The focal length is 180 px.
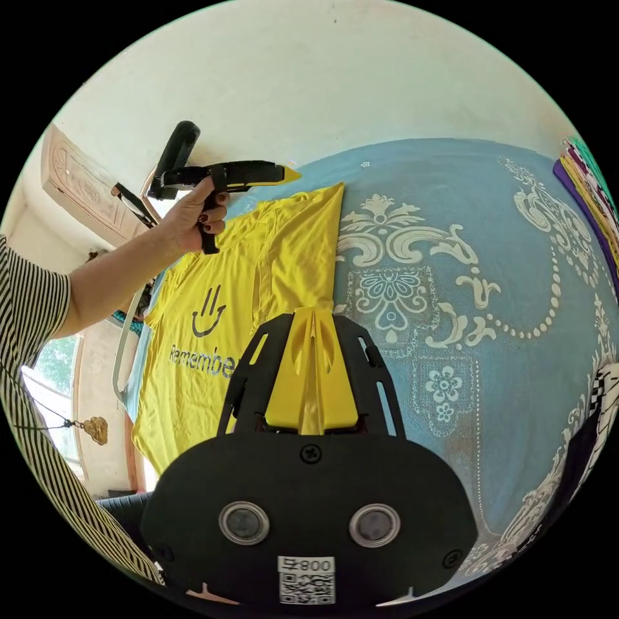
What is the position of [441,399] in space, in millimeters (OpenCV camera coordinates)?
(131, 86, 142)

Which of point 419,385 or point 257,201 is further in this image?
point 257,201

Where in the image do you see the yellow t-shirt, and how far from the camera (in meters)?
(213, 309), 0.365 meters

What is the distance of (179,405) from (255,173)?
1.499ft

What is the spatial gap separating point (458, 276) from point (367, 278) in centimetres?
12.1

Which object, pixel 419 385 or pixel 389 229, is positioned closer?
pixel 419 385

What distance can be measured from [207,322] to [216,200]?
26.5cm

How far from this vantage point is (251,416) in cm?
5.8

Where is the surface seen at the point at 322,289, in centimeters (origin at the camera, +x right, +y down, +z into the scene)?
(1.5, -3.4, 24.7)

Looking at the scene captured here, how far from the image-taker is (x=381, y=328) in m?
0.201

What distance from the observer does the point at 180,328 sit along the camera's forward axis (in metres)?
0.416

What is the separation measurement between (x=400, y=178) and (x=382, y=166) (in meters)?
0.073

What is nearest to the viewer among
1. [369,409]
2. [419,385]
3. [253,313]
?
[369,409]

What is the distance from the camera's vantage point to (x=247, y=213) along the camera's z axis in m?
0.485

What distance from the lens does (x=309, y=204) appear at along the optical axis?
1.114 ft

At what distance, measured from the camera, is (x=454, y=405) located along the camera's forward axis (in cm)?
13.2

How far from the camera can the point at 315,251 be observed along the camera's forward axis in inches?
11.09

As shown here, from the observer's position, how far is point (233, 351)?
28.8 cm

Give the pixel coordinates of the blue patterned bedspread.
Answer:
[490,258]
